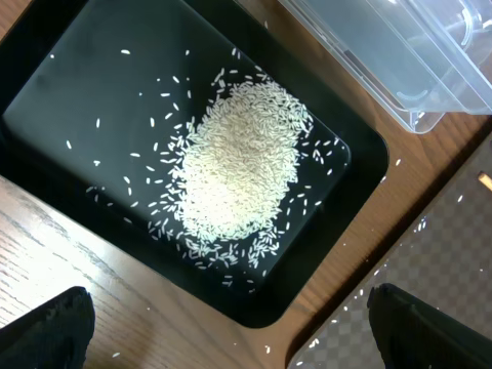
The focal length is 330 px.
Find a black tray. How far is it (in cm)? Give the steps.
Pixel: (56, 80)
Endpoints: (15, 24), (343, 230)
Apparent span = √((343 − 15)² + (230 − 24)²) = 387 px
Physical span ≈ 27.5 cm
Depth = focal length × physical span ÷ apparent span = 330 × 27.5 ÷ 387 = 23.4 cm
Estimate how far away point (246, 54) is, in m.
0.27
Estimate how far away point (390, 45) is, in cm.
24.1
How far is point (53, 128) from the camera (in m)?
0.25
